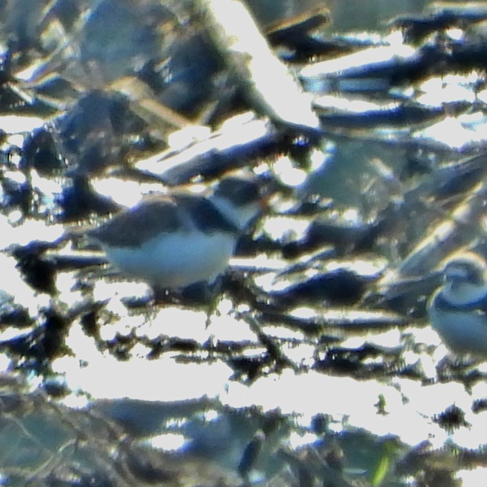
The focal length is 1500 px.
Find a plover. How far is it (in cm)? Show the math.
Location: (180, 234)
Endpoints: (107, 257), (260, 206)
Size in pixels = sqrt((260 - 107)^2 + (257 - 206)^2) = 161 px
Real size ≈ 14.0 cm
Distance = focal length * real size / size in pixels = 1500 * 14.0 / 161 = 130.4 cm
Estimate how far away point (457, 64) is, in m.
1.462
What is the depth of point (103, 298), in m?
1.334
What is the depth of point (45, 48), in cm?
143.8
